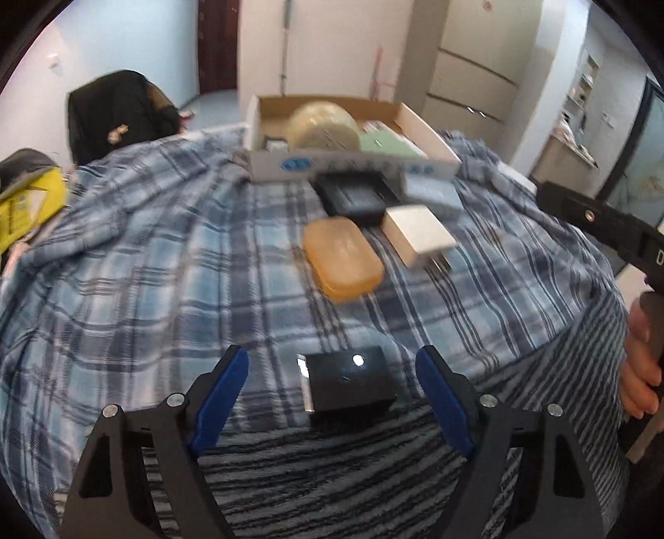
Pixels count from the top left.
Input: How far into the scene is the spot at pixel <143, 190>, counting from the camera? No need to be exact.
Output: The depth is 21 centimetres.
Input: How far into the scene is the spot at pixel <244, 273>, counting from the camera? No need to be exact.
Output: The depth is 17 centimetres.
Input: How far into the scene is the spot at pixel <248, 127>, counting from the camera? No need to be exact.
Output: The depth is 23 centimetres.
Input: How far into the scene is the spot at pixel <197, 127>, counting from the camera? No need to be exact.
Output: The depth is 204 centimetres.
